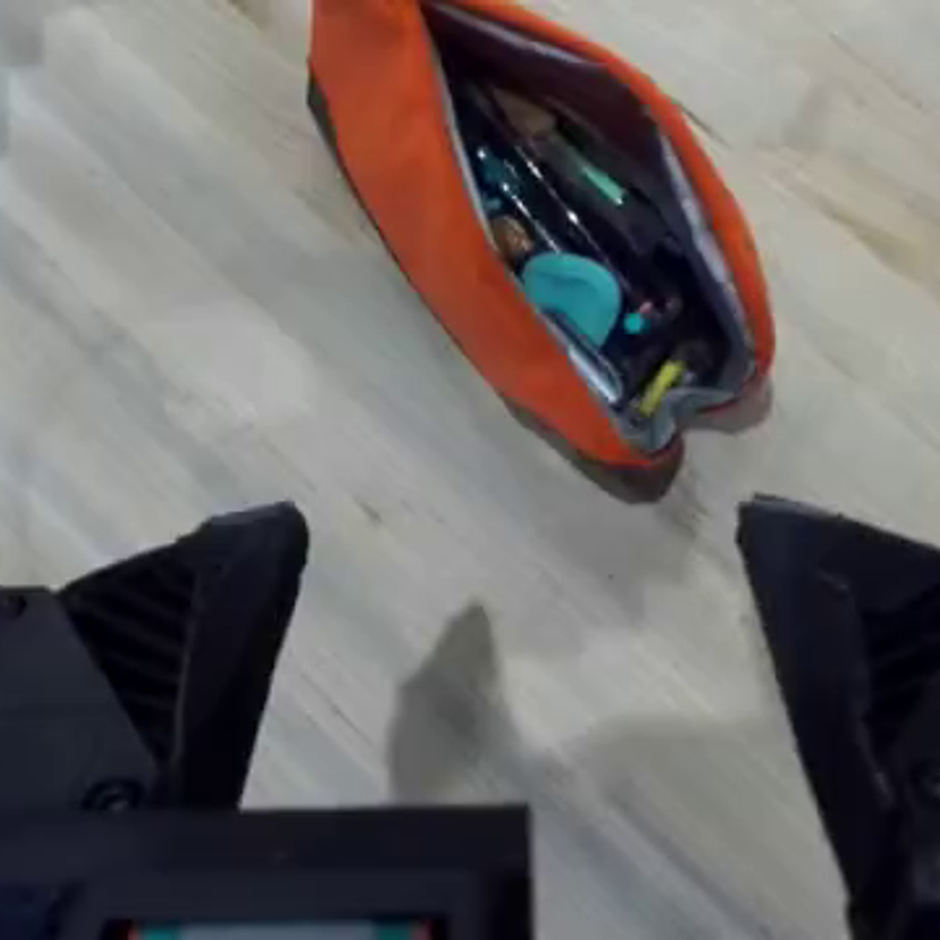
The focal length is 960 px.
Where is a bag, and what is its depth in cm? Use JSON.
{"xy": [531, 171], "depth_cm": 36.2}
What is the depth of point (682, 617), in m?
0.357
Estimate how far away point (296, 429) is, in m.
0.387
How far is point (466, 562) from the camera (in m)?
0.369
